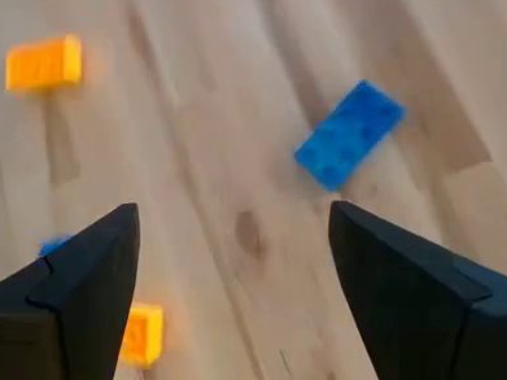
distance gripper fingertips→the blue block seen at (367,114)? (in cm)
17.3 cm
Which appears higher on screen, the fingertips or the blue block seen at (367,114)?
the blue block seen at (367,114)
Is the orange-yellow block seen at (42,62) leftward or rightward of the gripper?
left
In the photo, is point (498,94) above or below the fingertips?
above
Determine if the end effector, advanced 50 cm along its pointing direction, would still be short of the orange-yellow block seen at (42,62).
no
